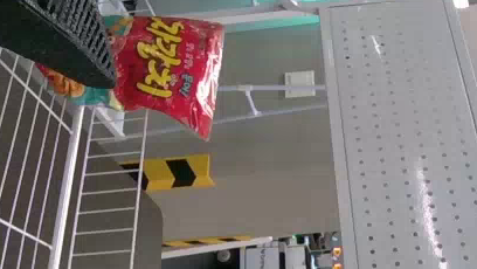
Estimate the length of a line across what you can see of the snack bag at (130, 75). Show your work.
Real size: about 12.2 cm
Edge pixels: (121, 109), (147, 17)
Apparent size = sqrt((147 - 121)^2 + (109 - 17)^2) = 96 px
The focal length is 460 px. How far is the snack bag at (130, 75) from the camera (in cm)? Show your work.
Depth = focal length * real size / apparent size = 460 * 12.2 / 96 = 58.5 cm
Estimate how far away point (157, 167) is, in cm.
177.2
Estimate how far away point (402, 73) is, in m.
0.60
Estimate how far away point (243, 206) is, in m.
2.02
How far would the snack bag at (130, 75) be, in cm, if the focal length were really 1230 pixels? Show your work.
Depth = focal length * real size / apparent size = 1230 * 12.2 / 96 = 156.3 cm
